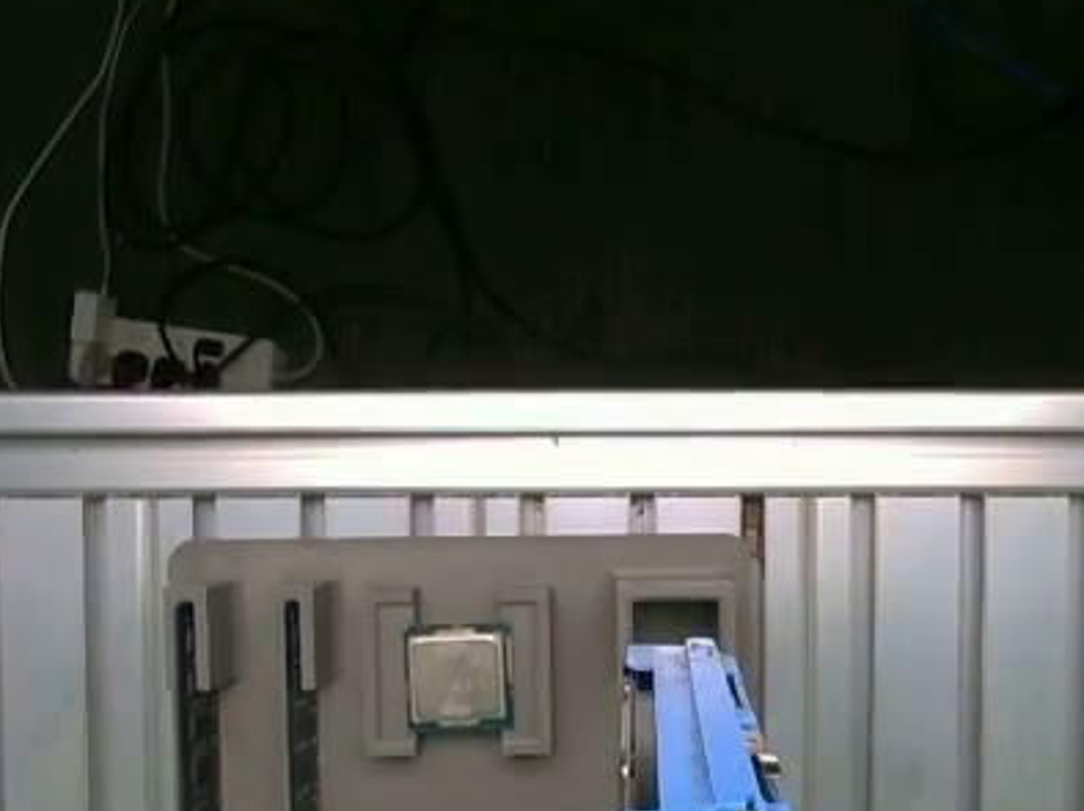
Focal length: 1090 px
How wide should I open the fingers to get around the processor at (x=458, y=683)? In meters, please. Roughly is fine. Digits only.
0.04
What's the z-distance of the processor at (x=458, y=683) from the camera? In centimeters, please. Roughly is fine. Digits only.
38
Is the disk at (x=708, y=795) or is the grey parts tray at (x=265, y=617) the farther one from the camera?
grey parts tray
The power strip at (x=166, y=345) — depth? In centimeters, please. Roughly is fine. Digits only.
120
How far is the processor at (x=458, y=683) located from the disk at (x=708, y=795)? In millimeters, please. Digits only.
228
